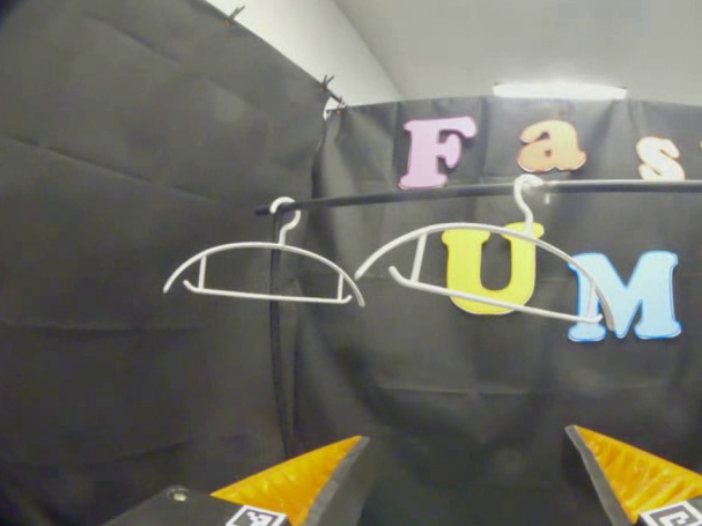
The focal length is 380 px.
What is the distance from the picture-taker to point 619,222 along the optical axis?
940mm

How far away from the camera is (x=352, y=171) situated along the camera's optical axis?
1.471 m

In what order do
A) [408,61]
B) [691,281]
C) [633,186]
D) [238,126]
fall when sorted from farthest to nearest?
[408,61], [238,126], [691,281], [633,186]

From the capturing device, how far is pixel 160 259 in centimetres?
93.6

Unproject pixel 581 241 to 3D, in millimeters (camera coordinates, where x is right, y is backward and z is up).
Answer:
(711, -988, 78)

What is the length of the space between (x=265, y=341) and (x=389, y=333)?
0.433 metres

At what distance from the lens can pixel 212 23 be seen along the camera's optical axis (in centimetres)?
100.6

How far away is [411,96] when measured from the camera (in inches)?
111.76

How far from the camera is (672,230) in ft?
2.777

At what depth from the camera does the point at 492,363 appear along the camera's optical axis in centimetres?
101.7

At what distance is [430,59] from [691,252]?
249.5cm

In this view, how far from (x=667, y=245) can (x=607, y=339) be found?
1.346ft

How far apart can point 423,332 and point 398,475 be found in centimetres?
58.0

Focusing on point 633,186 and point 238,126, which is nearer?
point 633,186

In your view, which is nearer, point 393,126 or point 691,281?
point 691,281

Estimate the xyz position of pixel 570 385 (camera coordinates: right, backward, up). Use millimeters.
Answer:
(627, -903, -432)

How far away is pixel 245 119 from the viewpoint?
1.231m
